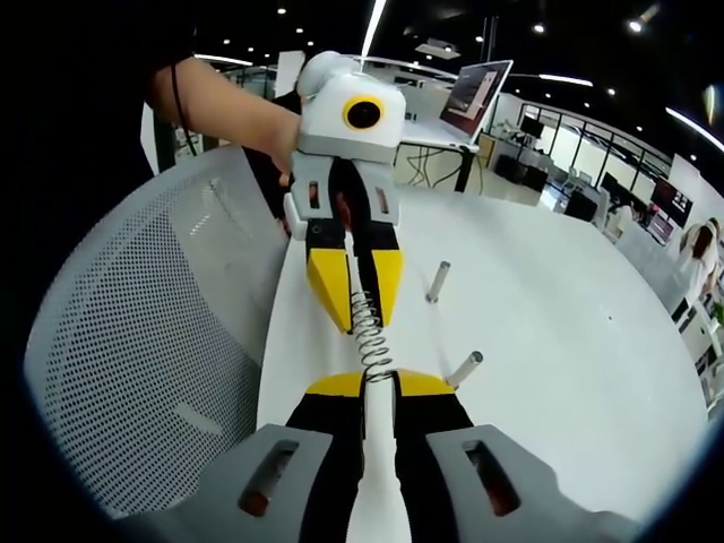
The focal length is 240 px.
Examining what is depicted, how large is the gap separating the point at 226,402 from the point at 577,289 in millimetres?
595

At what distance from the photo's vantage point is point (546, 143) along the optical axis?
154.02 inches

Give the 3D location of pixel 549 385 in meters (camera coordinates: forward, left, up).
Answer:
(0.202, -0.211, -0.140)

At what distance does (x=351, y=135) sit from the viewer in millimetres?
145

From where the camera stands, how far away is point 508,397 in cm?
19.4

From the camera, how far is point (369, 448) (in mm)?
153

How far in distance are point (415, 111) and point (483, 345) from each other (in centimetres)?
539.1

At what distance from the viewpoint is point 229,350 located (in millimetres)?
193

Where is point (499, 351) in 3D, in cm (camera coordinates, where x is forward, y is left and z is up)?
(24.1, -14.9, -9.7)

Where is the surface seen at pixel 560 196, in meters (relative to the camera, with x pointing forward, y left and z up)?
(3.903, -4.142, 1.581)

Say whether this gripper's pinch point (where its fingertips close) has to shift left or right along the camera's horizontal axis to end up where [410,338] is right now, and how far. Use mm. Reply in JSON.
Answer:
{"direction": "right", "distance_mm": 36}

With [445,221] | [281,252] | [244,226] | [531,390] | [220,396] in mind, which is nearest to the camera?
[220,396]

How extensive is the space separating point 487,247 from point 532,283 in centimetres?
11.3

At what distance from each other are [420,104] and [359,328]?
5553mm

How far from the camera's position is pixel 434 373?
0.706ft

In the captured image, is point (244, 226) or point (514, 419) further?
point (244, 226)

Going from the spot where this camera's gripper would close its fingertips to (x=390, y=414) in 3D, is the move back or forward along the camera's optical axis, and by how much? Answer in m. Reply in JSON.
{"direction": "forward", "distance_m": 0.054}

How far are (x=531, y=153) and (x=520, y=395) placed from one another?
556.4 centimetres

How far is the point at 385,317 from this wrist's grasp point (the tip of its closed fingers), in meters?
0.035

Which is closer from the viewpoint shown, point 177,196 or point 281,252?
point 177,196

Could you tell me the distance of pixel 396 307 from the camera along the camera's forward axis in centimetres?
28.0

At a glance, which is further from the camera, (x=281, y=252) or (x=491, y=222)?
(x=491, y=222)

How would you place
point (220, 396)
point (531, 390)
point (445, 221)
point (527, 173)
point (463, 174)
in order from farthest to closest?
1. point (527, 173)
2. point (463, 174)
3. point (445, 221)
4. point (531, 390)
5. point (220, 396)

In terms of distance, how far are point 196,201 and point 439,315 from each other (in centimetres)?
30.2

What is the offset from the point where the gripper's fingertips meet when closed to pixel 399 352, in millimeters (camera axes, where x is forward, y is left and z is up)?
(106, -24, -24)

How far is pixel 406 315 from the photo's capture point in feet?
0.894

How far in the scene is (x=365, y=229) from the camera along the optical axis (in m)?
0.157
